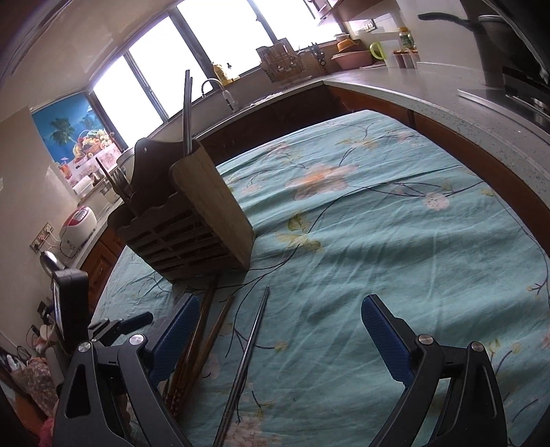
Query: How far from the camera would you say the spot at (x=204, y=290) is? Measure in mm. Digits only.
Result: 237
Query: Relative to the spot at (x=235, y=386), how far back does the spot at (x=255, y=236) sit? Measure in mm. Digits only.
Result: 131
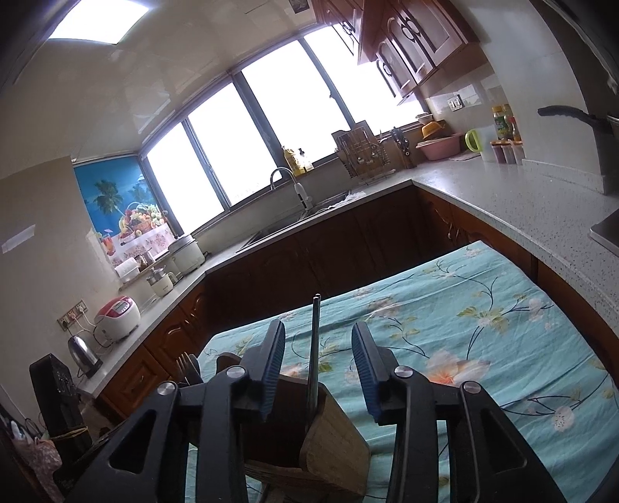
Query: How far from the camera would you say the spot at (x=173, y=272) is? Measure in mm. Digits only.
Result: 1720
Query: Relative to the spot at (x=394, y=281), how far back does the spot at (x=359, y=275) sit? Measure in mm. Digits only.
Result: 892
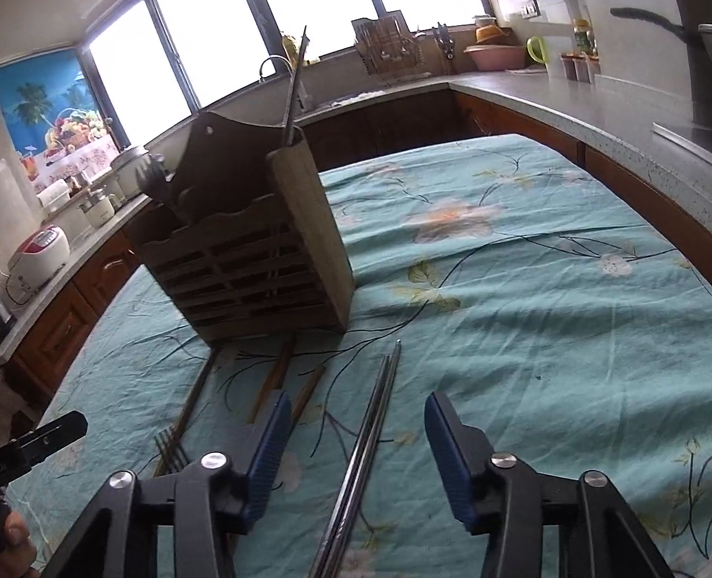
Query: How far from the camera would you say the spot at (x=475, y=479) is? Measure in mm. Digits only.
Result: 67
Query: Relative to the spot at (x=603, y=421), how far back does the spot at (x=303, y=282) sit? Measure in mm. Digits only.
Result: 96
